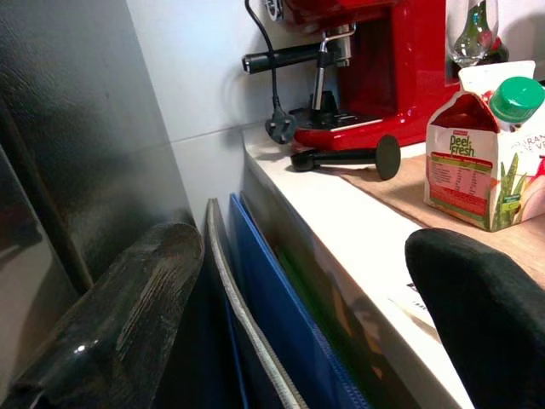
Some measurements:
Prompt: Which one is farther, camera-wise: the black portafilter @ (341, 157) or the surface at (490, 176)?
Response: the black portafilter @ (341, 157)

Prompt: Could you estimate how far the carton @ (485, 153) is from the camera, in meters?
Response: 0.227 meters

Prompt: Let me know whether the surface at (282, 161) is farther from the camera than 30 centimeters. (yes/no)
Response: yes

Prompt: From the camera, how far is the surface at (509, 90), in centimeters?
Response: 22.1 centimeters

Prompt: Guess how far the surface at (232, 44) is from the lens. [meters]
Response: 0.587 meters

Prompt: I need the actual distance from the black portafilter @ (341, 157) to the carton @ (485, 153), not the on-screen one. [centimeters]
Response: 19.4 centimeters

